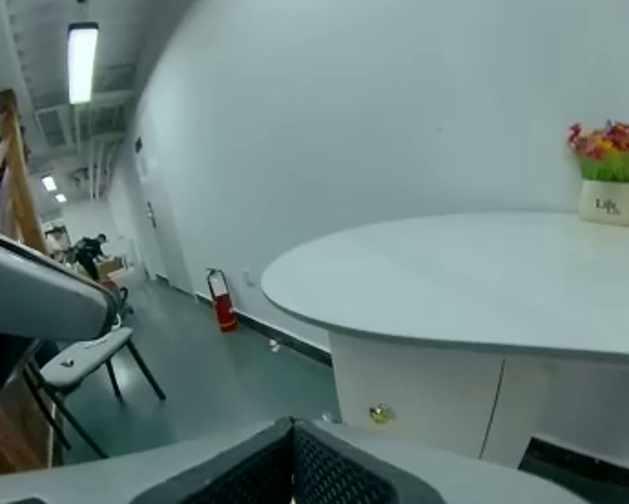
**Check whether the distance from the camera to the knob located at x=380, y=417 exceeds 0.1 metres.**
Yes

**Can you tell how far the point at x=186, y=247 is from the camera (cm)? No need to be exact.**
Somewhere near 233 centimetres.

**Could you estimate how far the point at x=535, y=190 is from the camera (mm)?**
Somewhere near 534 millimetres.

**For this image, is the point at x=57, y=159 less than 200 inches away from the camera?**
Yes

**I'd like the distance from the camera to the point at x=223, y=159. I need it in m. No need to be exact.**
That's 1.46 metres.

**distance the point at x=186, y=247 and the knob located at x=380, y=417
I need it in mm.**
It comes to 2380 millimetres.

